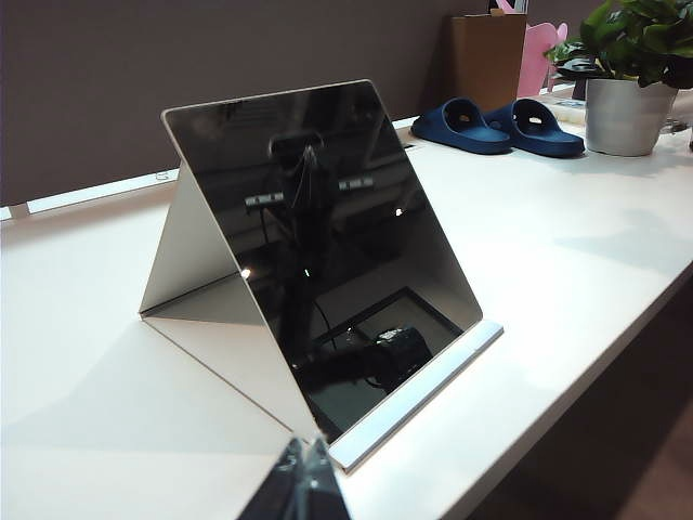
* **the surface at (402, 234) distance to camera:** 15.8 inches
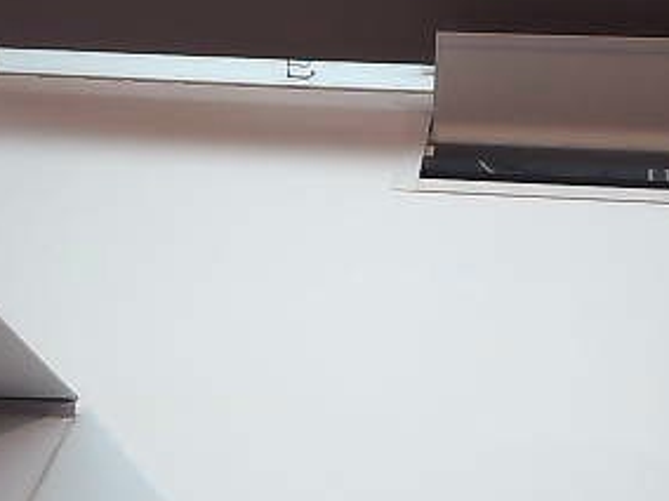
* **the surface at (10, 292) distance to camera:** 19.4 inches
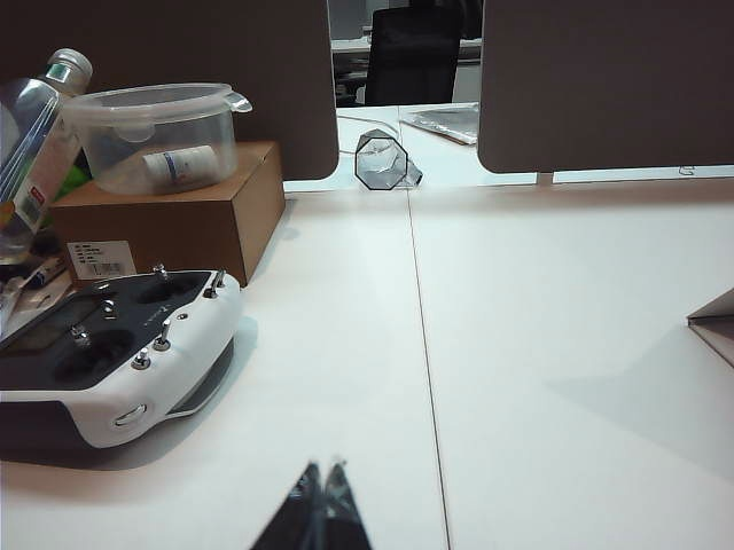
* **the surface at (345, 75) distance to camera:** 111.8 inches
